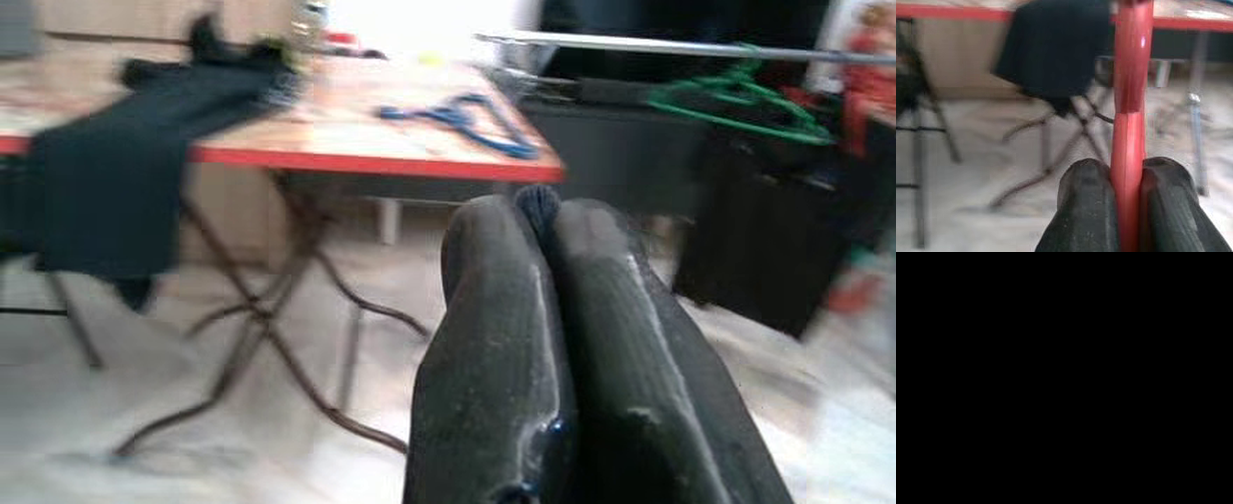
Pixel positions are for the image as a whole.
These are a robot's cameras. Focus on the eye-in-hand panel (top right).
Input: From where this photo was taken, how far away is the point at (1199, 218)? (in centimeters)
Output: 6.3 centimeters
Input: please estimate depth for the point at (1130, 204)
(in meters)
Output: 0.077 meters
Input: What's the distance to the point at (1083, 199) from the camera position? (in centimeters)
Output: 7.0 centimeters
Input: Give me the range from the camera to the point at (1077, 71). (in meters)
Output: 0.576 meters
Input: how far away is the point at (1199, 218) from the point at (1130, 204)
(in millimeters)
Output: 18 millimeters
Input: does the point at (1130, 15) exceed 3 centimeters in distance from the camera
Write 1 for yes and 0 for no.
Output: 1
